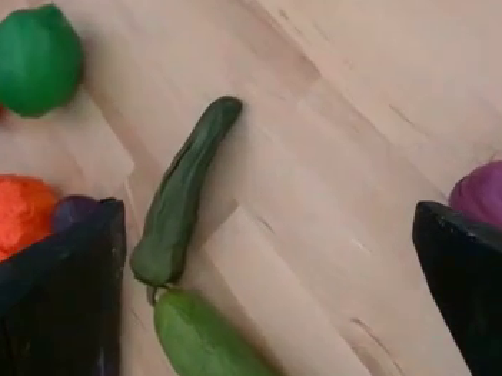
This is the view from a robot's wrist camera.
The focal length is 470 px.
In the photo, does the cucumber at (159, 255) appear to the left of the hand? Format: JSON
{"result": true}

Compute the distance along the gripper's forward axis from the finger tips to the cucumber at (159, 255). Use centimetres. Roughly is fine. Format: JSON
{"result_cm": 15}

